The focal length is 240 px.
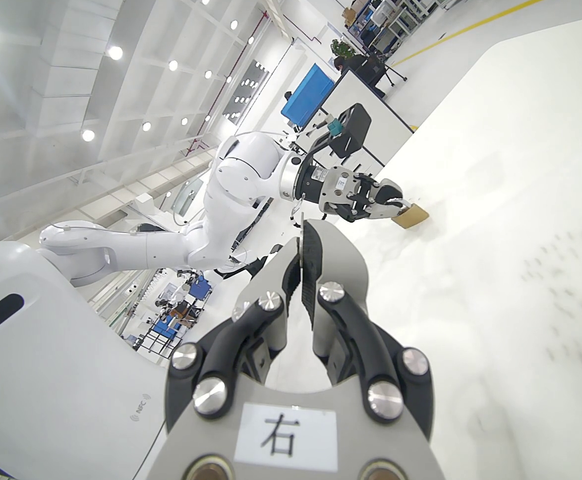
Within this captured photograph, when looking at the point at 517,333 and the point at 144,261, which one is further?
the point at 144,261

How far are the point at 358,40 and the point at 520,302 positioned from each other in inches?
266.01

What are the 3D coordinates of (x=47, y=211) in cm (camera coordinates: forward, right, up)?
(392.2, -439.5, 50.2)

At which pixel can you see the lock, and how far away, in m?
(413,215), 0.356 m

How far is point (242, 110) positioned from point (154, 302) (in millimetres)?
5233

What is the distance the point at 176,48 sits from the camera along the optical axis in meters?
4.12

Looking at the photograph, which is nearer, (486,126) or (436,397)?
(436,397)

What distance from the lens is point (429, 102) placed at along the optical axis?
7.759 feet

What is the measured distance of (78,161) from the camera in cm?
389.8

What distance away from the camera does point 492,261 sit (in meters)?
0.23

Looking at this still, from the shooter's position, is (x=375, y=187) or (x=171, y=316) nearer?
(x=375, y=187)

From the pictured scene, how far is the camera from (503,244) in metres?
0.23

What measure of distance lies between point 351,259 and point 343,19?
6871 mm

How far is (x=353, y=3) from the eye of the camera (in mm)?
4708

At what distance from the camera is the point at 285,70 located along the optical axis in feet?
19.03

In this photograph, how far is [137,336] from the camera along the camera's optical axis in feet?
16.33

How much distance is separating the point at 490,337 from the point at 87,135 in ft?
17.64

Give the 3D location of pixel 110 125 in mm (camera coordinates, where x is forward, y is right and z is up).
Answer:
(4004, -3244, 2076)
